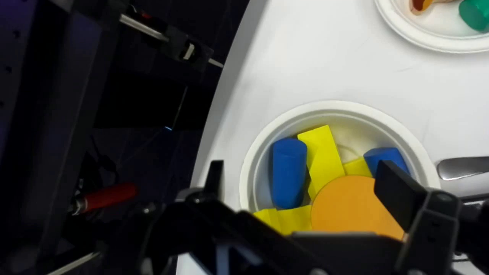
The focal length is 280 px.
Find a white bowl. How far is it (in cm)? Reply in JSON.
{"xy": [332, 105], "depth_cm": 22.7}
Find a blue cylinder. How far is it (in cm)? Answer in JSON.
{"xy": [289, 174], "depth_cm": 24.3}
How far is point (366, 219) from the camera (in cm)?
21.9
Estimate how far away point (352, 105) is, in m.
0.223
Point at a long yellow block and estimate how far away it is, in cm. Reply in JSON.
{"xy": [326, 154], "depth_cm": 24.8}
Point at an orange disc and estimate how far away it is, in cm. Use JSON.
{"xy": [353, 203], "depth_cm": 22.2}
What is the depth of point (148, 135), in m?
1.214
